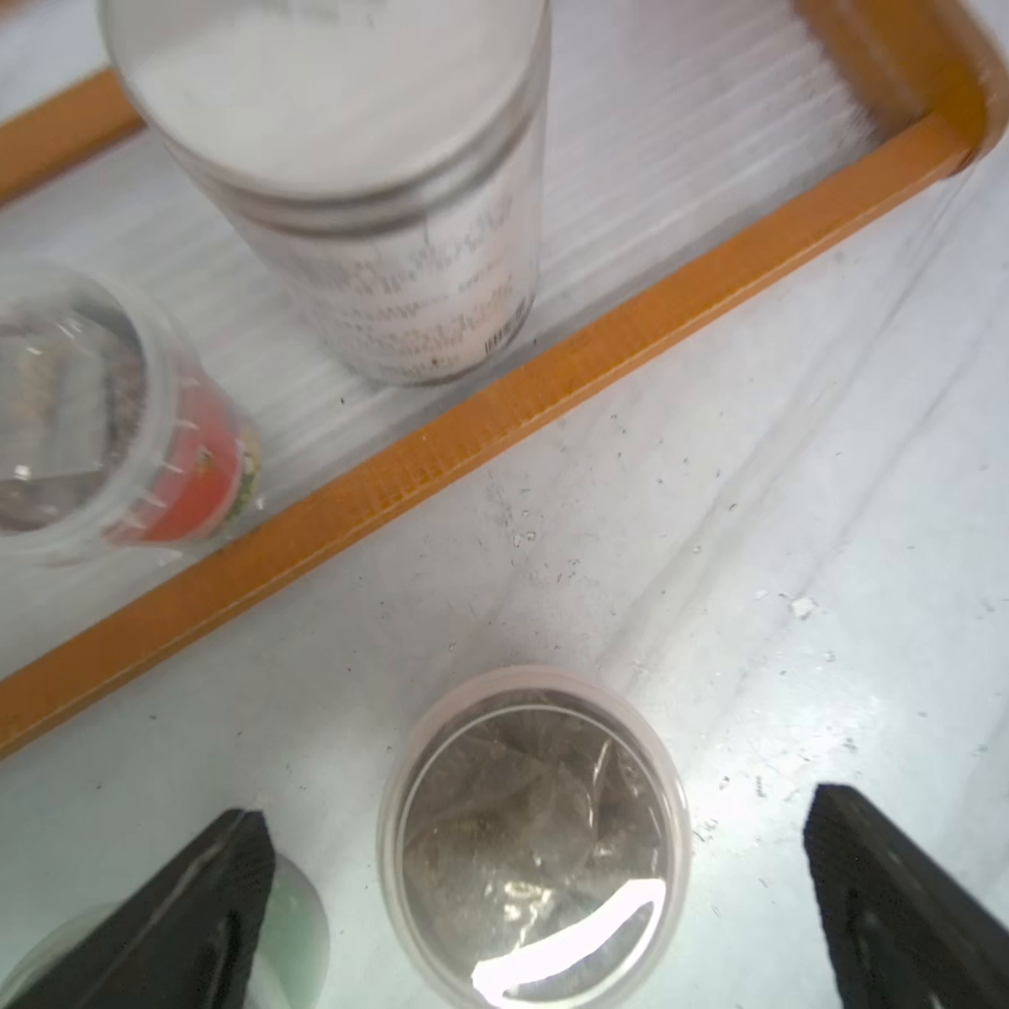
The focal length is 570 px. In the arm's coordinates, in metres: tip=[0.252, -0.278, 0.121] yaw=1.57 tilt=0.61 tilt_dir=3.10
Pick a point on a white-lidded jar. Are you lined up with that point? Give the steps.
White-lidded jar: pixel (351, 120)
Spot straight below the gripper: (494, 751)
Offset right in the image ≈ -0.026 m
Offset up in the image ≈ 0.113 m
Image right, in the arm's axes = (cos(yaw), sin(yaw)) = (cos(1.57), sin(1.57)) = (0.001, 1.000)
Image up, in the arm's axes = (-sin(yaw), cos(yaw)) = (-1.000, 0.001)
Move = offset right · image right + offset up · image up = -0.026 · (0.001, 1.000) + 0.113 · (-1.000, 0.001) = (-0.113, -0.026) m
Goal = tip + move = (0.252, -0.278) + (-0.113, -0.026) = (0.139, -0.304) m
Distance to move = √((-0.113)² + (-0.026)²) = 0.116 m
Lined up (within 0.02 m)? 0.116 ≥ 0.02, so no
